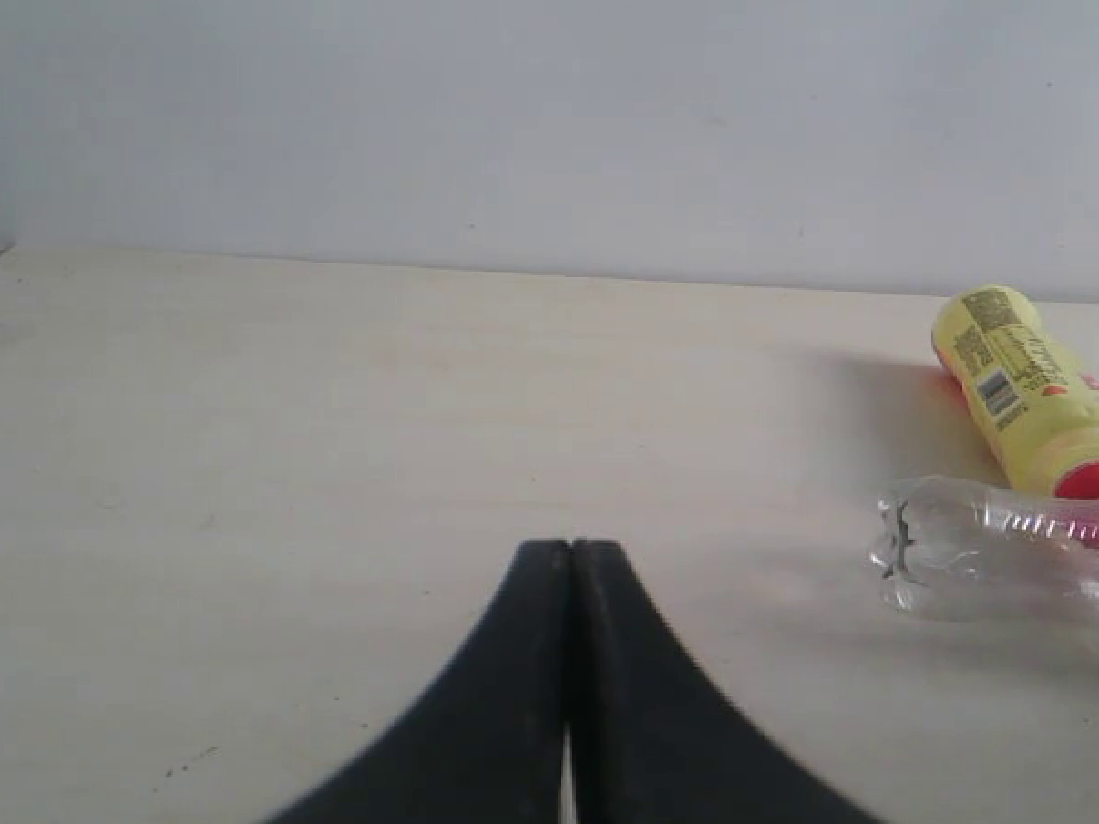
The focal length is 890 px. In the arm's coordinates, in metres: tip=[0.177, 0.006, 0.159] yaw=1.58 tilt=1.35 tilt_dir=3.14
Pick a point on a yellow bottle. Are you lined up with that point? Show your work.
Yellow bottle: pixel (1028, 381)
Spot straight below the gripper: below the image
Error right in the image ~ 0.257 m
Error up in the image ~ 0.323 m
Image right, in the arm's axes = (cos(yaw), sin(yaw)) = (cos(1.58), sin(1.58)) = (-0.009, 1.000)
Image up, in the arm's axes = (-sin(yaw), cos(yaw)) = (-1.000, -0.009)
Move = error right * image right + error up * image up = 0.257 * (-0.009, 1.000) + 0.323 * (-1.000, -0.009) = (-0.325, 0.254) m
Target = tip + move = (0.177, 0.006) + (-0.325, 0.254) = (-0.148, 0.260) m
Distance to move = sqrt((-0.325)**2 + 0.254**2) = 0.412 m
Lined up (within 0.02 m)? 0.412 >= 0.02, so no
